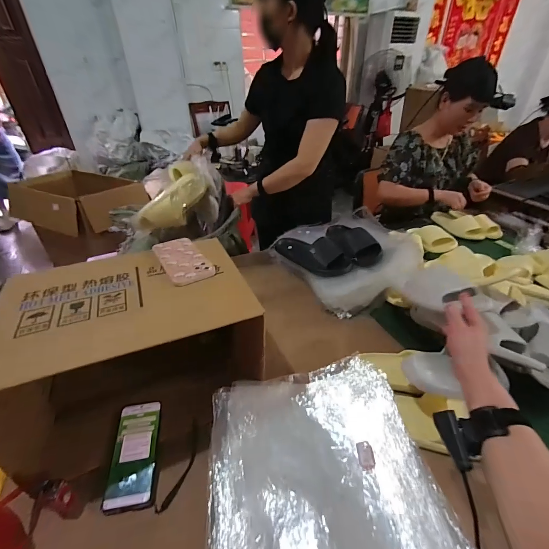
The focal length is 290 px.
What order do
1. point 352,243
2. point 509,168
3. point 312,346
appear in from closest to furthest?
point 312,346, point 352,243, point 509,168

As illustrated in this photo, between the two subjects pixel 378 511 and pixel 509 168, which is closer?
pixel 378 511

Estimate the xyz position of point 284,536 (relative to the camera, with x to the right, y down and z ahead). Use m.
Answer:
(0.013, 0.376, 0.417)

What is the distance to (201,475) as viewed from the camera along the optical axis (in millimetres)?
492

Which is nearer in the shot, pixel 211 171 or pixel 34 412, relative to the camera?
pixel 34 412

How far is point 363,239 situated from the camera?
97.0 cm

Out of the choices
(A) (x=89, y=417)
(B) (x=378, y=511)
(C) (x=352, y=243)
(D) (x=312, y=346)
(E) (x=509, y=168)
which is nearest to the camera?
(B) (x=378, y=511)

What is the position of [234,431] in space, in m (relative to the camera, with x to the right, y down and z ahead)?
(-0.070, 0.276, 0.510)

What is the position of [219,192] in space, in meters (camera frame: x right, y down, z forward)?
(-0.201, -0.297, 1.058)

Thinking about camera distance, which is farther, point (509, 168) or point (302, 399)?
point (509, 168)

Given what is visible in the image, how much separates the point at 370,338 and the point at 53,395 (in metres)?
0.69

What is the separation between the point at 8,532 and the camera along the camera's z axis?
0.39 meters

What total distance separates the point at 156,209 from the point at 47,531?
0.76m

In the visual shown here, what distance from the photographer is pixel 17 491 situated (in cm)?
44.0

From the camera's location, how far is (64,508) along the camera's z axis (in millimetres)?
434

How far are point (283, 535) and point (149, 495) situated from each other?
0.718ft

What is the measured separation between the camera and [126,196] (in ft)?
6.03

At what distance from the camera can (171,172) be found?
1.01 meters

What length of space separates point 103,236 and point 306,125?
147.3 cm

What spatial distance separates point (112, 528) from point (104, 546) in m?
0.02

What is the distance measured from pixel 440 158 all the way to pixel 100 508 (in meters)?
1.74

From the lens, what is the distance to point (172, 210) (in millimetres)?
968

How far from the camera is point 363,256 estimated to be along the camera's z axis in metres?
0.90
